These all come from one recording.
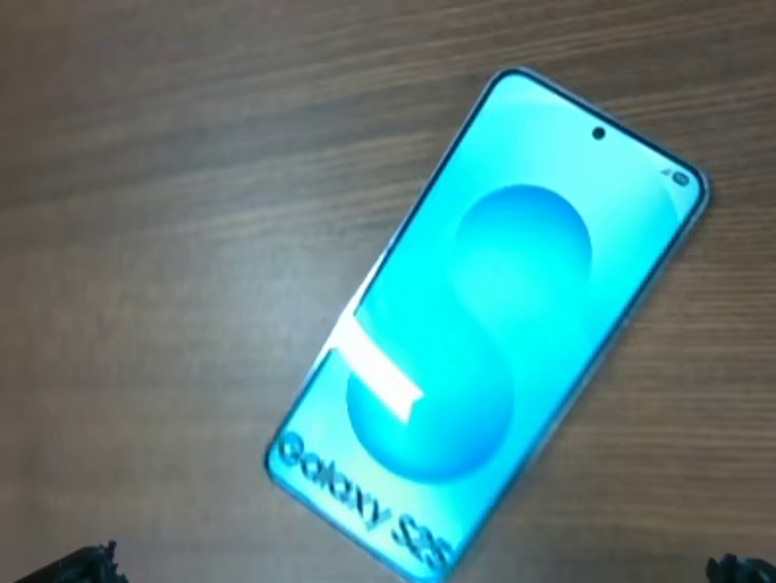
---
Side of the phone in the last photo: right.
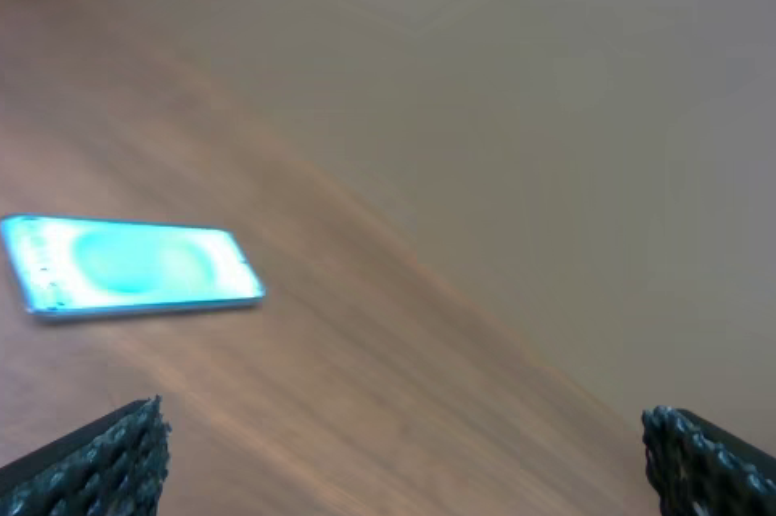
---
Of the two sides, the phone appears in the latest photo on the left.
